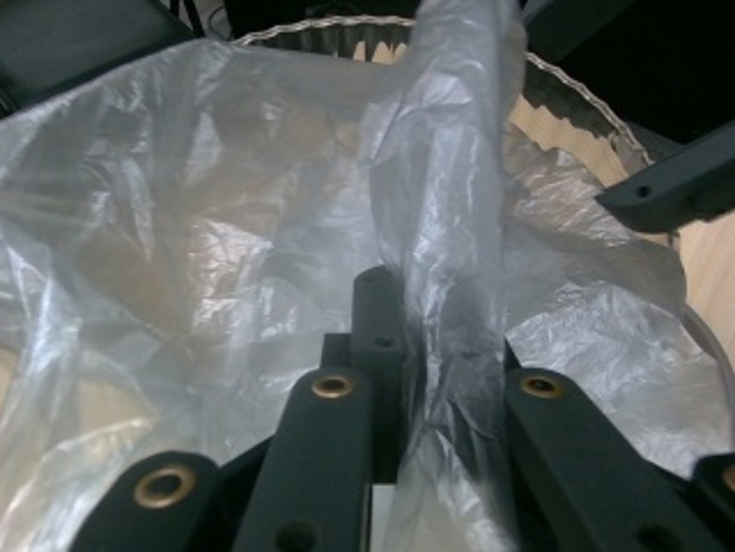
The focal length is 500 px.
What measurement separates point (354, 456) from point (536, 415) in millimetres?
25

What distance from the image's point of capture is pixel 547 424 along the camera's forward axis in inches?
2.48

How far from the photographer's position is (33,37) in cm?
102.3

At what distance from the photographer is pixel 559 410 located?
6.6cm

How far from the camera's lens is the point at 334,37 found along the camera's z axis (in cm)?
23.8

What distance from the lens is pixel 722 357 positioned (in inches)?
16.28

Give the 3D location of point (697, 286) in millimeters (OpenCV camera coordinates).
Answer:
(305, 10, 462)

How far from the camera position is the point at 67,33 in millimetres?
1036

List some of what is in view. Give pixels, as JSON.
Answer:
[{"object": "clear plastic bag", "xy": [219, 228]}]

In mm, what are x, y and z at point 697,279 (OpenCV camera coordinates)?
(308, 3, 466)

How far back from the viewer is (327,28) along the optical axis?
234mm

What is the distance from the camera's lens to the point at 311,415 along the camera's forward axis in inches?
2.51
